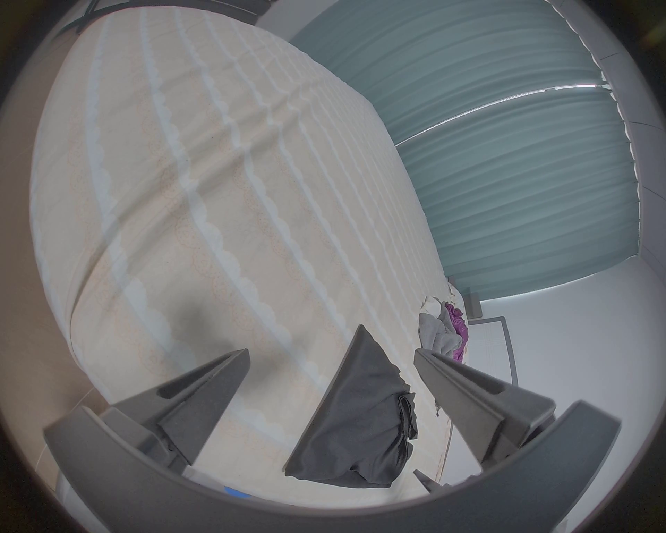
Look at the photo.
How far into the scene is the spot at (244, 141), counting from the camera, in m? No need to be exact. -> 0.17 metres
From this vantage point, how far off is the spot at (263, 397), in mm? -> 137 millimetres
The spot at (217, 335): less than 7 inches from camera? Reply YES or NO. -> YES
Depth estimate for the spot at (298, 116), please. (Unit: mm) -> 265 millimetres
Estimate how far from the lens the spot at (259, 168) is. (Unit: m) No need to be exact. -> 0.19 metres
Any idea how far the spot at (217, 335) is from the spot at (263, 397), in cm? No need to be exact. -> 7 centimetres
